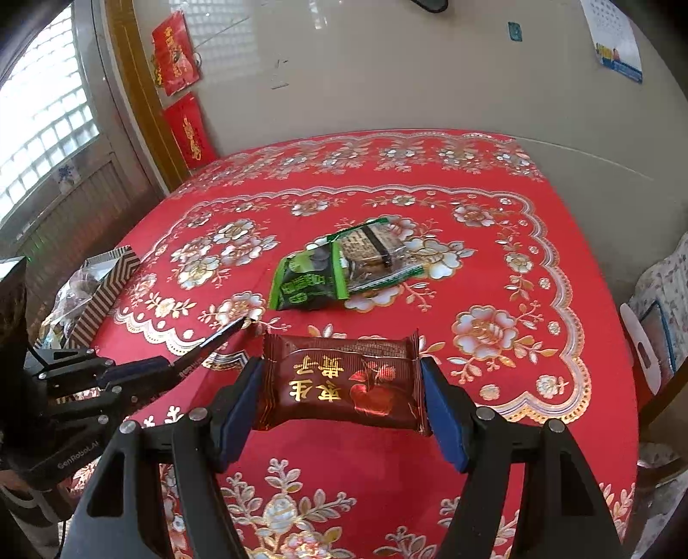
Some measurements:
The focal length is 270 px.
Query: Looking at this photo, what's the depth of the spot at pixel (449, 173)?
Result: 0.324 metres.
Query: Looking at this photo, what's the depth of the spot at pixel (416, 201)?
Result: 0.288 metres.
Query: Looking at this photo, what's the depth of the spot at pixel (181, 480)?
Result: 0.043 metres.
